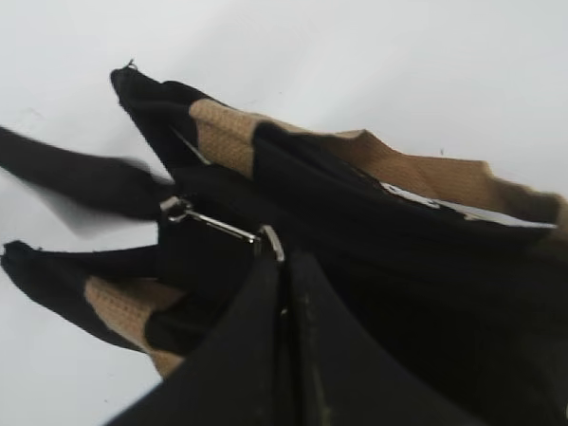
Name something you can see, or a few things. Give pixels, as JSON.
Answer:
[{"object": "zipper", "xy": [271, 245]}]

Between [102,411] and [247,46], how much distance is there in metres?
0.325

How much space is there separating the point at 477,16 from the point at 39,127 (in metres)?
0.422

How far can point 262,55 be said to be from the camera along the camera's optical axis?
1.360ft

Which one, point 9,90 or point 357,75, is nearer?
point 357,75

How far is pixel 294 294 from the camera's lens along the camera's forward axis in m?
0.100

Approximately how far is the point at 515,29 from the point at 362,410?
1.162 feet

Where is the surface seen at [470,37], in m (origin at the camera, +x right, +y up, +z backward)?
(0.141, 0.132, -0.347)

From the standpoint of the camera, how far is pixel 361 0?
0.395m

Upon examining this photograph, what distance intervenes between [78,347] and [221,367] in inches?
14.04

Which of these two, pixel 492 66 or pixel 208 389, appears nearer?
pixel 208 389

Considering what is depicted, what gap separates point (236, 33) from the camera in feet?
1.424

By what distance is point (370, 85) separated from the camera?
365mm

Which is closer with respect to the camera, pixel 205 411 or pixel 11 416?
pixel 205 411

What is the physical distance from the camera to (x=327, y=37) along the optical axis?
39.5cm

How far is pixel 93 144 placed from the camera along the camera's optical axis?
0.446 m

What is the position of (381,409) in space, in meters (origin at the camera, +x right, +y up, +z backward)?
(0.013, -0.025, -0.061)

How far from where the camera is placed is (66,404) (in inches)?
14.60
